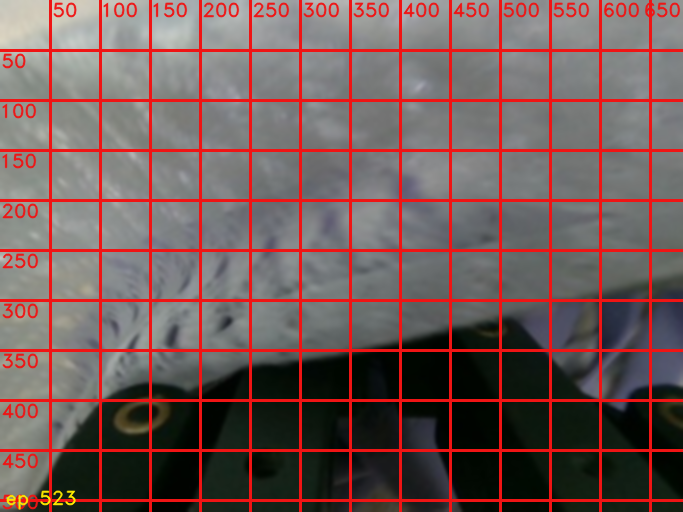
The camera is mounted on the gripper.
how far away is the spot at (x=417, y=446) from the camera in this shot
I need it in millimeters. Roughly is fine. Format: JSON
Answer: {"answer_mm": 97}
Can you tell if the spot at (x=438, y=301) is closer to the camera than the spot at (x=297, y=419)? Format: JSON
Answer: {"answer": false}
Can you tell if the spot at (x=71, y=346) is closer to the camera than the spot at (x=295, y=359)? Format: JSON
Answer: {"answer": false}
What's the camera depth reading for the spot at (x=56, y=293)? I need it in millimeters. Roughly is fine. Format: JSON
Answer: {"answer_mm": 114}
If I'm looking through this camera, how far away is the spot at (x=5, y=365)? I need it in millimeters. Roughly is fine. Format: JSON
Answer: {"answer_mm": 112}
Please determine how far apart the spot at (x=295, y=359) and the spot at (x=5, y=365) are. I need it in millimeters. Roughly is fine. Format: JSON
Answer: {"answer_mm": 88}
